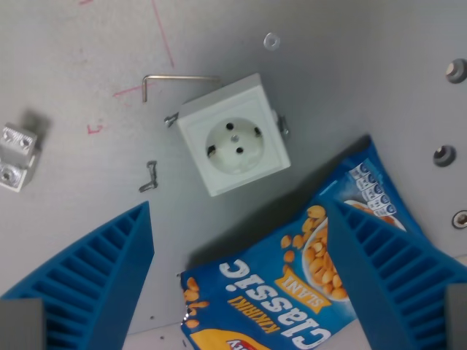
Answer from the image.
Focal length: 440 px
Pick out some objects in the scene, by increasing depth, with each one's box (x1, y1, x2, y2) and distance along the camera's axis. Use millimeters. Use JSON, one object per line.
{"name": "white power socket", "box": [177, 74, 290, 196], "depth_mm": 316}
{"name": "round metal bolt", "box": [263, 33, 280, 51], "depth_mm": 325}
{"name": "metal bracket", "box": [0, 123, 39, 192], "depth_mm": 329}
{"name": "small metal screw", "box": [164, 112, 179, 128], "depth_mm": 346}
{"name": "small metal screw", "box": [277, 115, 290, 138], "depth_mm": 348}
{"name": "blue peanut bag", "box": [181, 144, 423, 350], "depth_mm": 357}
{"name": "small metal screw", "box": [147, 161, 157, 187], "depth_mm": 360}
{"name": "round metal bolt", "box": [433, 145, 456, 167], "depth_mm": 366}

